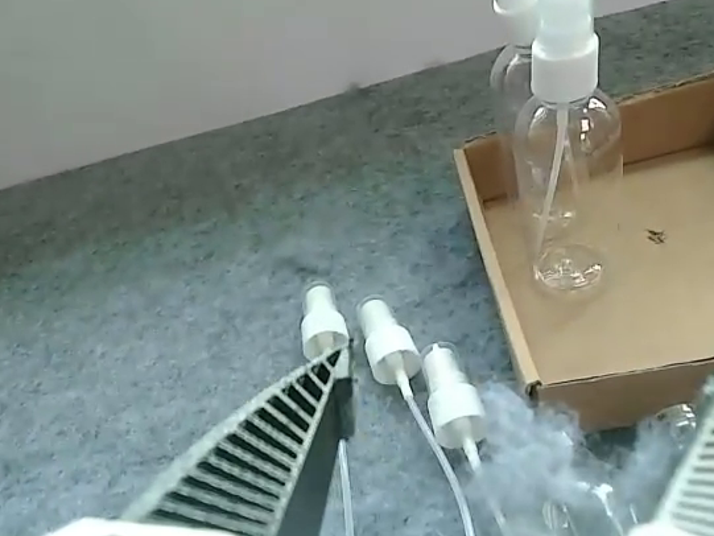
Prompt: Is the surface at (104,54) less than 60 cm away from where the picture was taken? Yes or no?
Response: yes

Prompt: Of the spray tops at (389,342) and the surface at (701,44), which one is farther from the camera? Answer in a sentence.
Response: Ranking the surface at (701,44) and the spray tops at (389,342) by depth, the farther comes out as the surface at (701,44).

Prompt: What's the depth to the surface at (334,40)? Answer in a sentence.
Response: The camera is separated from the surface at (334,40) by 43.6 cm.

